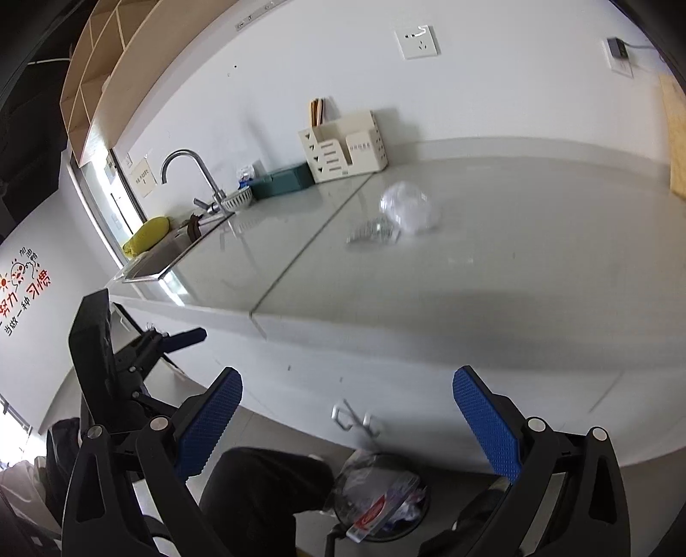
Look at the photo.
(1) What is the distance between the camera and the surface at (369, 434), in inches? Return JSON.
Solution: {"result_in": 23.6}
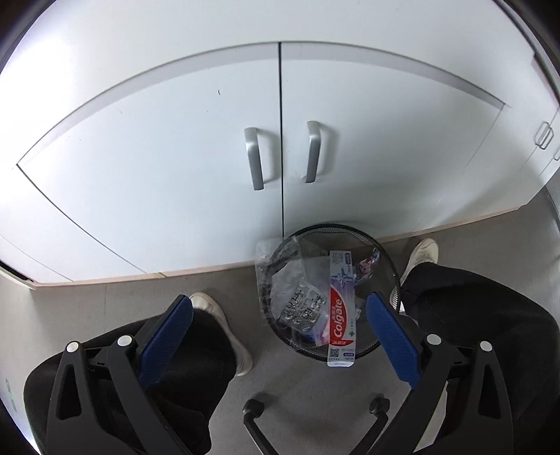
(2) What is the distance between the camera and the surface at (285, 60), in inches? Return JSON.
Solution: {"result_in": 5.5}
